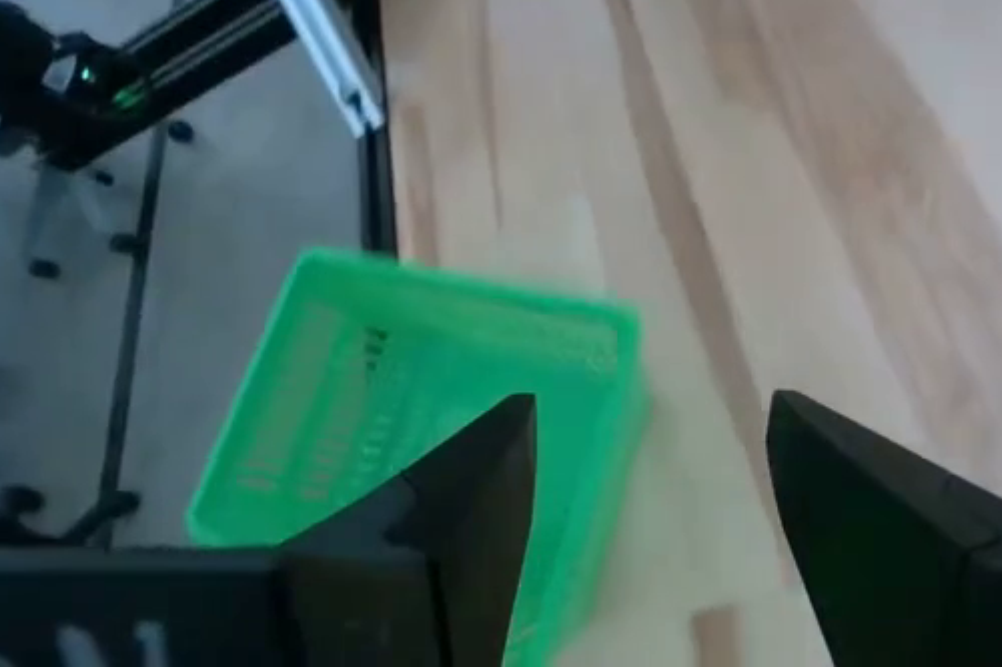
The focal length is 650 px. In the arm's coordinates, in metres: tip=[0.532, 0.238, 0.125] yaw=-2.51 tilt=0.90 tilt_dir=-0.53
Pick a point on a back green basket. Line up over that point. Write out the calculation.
Back green basket: at (399, 345)
Spot straight below the gripper: (799, 514)
Error right in the image ~ -0.167 m
Error up in the image ~ 0.083 m
Image right, in the arm's axes = (cos(yaw), sin(yaw)) = (cos(-2.51), sin(-2.51)) = (-0.807, -0.590)
Image up, in the arm's axes = (-sin(yaw), cos(yaw)) = (0.590, -0.807)
Move = error right * image right + error up * image up = -0.167 * (-0.807, -0.590) + 0.083 * (0.590, -0.807) = (0.184, 0.032) m
Goal = tip + move = (0.532, 0.238) + (0.184, 0.032) = (0.716, 0.270) m
Length of the move = sqrt(0.184**2 + 0.032**2) = 0.187 m
Lined up before the move (within 0.02 m)? 0.187 >= 0.02, so no
